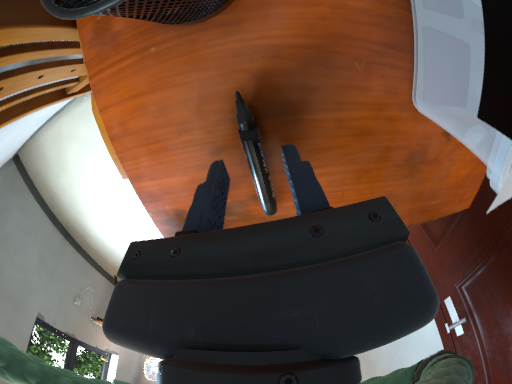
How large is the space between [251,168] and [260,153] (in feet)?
0.053

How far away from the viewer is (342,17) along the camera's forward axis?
96 mm

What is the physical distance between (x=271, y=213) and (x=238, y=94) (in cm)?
11.6

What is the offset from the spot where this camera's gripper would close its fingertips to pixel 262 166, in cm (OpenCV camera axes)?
(0.7, 0.1, 1.1)

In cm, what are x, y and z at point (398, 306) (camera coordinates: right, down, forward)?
(3.4, 2.7, 3.2)

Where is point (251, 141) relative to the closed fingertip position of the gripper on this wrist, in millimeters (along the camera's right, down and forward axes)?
(-2, -16, -4)

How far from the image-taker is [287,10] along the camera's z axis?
9.6 cm

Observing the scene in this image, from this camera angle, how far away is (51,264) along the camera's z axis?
1.149m

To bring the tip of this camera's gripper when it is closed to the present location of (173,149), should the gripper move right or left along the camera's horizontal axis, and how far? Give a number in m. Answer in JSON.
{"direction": "left", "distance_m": 0.074}

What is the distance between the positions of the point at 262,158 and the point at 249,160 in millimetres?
11

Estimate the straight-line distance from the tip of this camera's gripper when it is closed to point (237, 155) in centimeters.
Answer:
2.7

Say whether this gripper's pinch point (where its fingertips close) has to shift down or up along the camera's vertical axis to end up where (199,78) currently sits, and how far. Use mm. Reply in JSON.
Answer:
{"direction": "up", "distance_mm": 65}

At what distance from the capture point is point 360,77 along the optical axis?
126mm

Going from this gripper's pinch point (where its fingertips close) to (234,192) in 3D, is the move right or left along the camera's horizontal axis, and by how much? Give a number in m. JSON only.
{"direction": "left", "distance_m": 0.021}

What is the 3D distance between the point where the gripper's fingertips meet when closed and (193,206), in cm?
6.3

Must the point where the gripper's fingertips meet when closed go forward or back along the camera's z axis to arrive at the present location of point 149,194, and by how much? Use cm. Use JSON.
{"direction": "forward", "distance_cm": 4.5}

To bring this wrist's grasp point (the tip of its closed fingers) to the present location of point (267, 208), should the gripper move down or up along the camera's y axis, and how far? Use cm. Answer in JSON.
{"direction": "down", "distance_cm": 3.9}

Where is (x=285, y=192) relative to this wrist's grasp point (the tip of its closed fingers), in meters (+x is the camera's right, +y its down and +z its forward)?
(0.031, 0.023, 0.047)

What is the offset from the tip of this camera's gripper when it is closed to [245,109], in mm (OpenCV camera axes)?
(-7, -38, -16)

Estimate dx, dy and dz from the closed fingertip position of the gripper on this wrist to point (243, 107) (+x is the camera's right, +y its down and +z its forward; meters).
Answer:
(-0.008, -0.039, -0.017)
